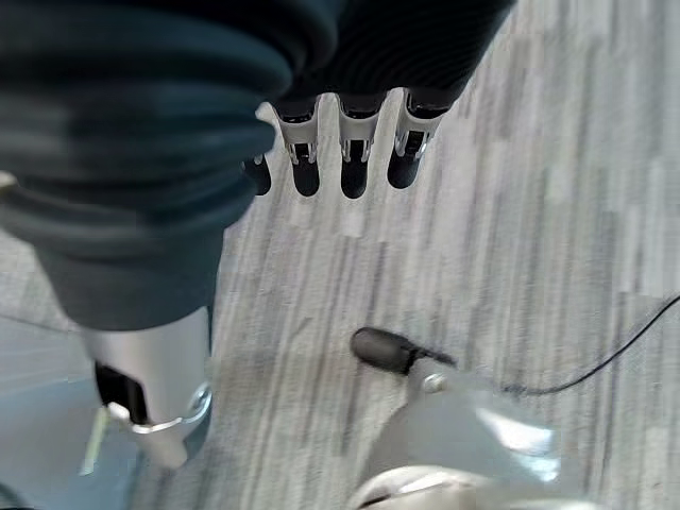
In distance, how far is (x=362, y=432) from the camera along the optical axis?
1.959ft

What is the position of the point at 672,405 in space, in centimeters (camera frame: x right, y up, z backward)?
(61.3, -23.6, -57.9)

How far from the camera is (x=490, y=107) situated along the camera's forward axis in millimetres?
667

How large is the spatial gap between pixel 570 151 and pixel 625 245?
205mm

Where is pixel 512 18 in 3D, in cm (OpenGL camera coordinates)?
(38.7, 51.8, -68.5)

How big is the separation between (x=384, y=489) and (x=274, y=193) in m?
0.545

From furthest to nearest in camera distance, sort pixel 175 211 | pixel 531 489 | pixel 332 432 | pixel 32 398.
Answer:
1. pixel 332 432
2. pixel 32 398
3. pixel 531 489
4. pixel 175 211

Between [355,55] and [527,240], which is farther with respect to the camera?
[527,240]

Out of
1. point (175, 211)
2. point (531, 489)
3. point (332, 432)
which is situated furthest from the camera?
point (332, 432)

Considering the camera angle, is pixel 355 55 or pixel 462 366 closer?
pixel 355 55

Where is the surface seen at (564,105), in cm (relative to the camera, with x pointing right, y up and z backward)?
(47.5, 32.7, -66.1)

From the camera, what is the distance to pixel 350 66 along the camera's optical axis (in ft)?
0.254

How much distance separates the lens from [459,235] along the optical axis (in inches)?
25.13

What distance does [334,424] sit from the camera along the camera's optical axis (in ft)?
1.969

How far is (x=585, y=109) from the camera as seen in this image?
0.658 meters

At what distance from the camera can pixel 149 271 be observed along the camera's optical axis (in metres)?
0.059

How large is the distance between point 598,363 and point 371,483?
0.602 m

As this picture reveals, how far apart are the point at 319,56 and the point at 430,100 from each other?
2.16 inches

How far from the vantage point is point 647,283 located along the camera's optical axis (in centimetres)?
60.9

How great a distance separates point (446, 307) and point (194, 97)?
631 mm

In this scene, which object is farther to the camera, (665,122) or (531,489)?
(665,122)

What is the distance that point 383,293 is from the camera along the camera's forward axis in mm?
626

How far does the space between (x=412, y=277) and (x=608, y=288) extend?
35.2cm
